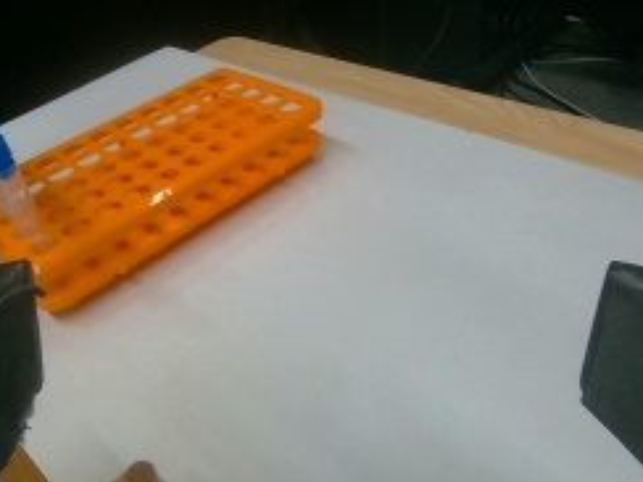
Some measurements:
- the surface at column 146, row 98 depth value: 57 centimetres
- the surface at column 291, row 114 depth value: 41 centimetres
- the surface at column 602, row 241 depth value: 36 centimetres
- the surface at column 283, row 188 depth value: 42 centimetres
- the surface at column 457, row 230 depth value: 37 centimetres
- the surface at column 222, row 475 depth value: 25 centimetres
